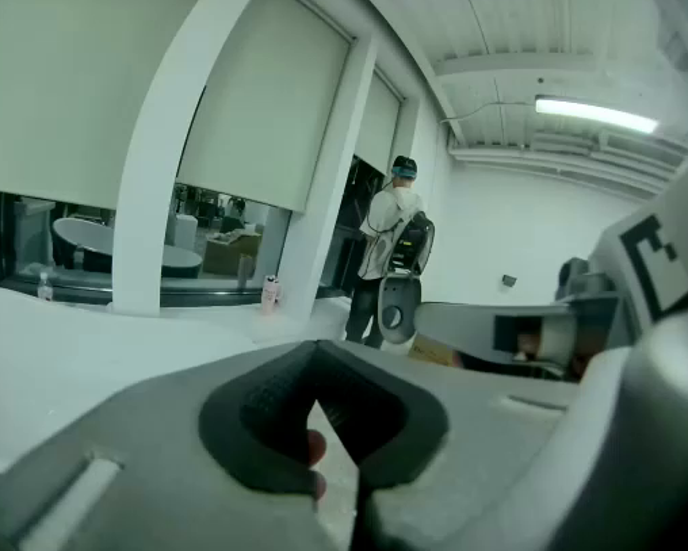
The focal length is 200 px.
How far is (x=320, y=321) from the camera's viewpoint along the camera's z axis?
5.017 feet

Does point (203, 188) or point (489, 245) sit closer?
point (203, 188)

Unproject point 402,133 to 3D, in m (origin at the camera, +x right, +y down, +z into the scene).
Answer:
(0.613, -1.359, 1.684)

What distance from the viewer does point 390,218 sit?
1272mm

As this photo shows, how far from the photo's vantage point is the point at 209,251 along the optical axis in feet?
3.567

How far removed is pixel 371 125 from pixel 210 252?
1630mm

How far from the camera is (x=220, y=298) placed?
1.168 metres

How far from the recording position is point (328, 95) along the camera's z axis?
1.049m

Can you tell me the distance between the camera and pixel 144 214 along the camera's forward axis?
21.14 inches

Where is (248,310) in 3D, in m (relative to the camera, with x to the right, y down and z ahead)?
(-0.621, 0.245, 1.256)

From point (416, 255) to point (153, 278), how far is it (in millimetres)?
1404

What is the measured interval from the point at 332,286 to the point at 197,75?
203.7cm

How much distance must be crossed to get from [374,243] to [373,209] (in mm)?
239

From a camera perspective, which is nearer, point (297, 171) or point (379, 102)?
point (297, 171)

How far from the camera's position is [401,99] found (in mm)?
1599

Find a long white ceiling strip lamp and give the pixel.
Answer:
(595,115)

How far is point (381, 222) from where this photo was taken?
129.6 centimetres

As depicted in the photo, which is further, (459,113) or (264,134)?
(459,113)
